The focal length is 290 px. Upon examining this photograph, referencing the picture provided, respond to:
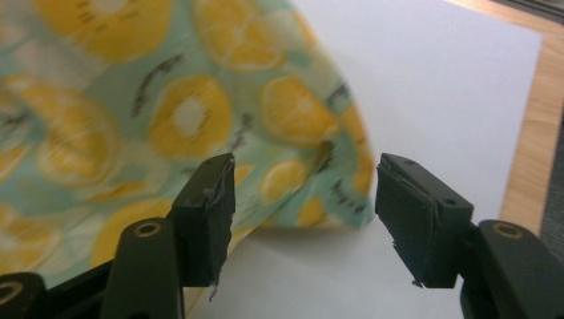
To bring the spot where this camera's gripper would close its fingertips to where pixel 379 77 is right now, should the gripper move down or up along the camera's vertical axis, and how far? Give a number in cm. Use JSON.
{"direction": "up", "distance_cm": 8.0}

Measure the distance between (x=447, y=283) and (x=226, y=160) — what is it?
0.071m

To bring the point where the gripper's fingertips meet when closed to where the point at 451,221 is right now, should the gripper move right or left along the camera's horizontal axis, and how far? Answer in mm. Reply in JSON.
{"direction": "right", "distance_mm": 32}

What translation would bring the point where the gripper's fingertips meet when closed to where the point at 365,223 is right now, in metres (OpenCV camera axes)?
(0.050, 0.039, 0.089)

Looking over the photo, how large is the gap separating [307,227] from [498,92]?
213 millimetres

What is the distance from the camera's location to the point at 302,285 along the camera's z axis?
188mm

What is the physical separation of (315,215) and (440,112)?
0.491 ft

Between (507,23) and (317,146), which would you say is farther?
(507,23)

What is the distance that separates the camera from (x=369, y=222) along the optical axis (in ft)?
0.667

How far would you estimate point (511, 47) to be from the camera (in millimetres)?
282

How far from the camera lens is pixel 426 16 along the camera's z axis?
0.978 feet

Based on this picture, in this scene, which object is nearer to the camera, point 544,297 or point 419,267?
point 544,297

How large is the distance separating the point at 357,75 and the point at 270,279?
18.6cm

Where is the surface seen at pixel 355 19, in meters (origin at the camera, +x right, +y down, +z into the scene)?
(0.076, -0.143, 0.293)

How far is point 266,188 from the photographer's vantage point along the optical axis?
7.31 inches

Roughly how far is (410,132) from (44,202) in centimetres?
26.1

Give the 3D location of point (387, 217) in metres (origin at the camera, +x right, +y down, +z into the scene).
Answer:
(0.035, 0.019, 0.094)

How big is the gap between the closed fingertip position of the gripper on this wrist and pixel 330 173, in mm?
79

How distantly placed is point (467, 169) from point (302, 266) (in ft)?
0.489

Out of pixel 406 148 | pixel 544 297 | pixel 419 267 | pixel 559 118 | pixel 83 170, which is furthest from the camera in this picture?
pixel 559 118

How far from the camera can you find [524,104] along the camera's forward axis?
0.254 meters

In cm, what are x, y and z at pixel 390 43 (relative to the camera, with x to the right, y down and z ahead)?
(10.6, -11.3, 27.9)

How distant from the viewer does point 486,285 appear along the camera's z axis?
0.061 m

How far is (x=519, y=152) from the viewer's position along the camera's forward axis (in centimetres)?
24.8

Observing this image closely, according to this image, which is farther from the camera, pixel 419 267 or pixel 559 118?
pixel 559 118

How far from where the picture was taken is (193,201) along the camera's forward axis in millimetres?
70

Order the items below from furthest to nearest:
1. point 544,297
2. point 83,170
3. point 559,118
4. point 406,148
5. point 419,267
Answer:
1. point 559,118
2. point 406,148
3. point 83,170
4. point 419,267
5. point 544,297
